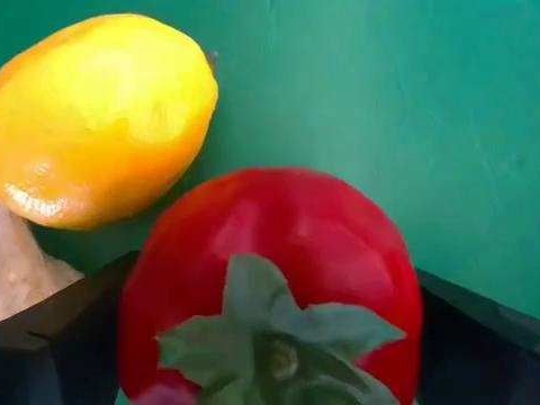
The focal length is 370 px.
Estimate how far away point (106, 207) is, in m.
0.095
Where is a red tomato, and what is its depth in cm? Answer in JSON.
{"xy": [270, 280], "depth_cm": 6.0}
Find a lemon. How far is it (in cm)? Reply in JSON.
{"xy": [91, 115], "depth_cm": 8.5}
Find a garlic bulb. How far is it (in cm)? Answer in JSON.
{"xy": [10, 279], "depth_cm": 10.2}
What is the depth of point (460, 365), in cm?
7.2
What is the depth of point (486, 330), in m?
0.066
